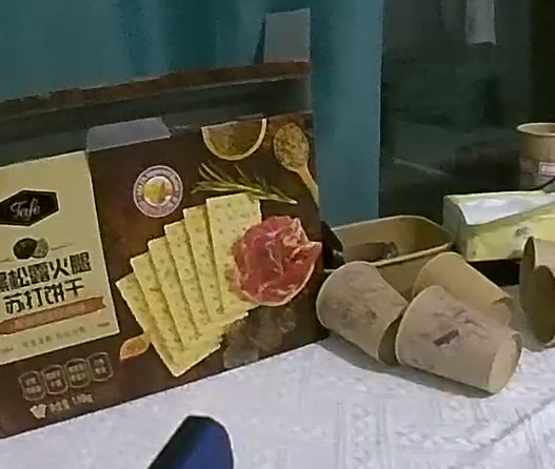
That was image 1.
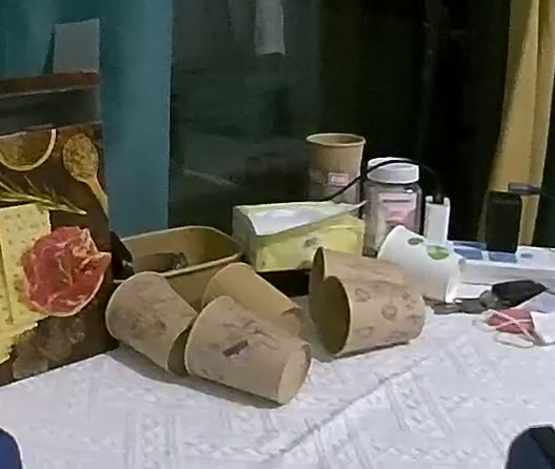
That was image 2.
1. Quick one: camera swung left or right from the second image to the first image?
left
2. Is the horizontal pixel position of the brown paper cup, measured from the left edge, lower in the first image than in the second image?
no
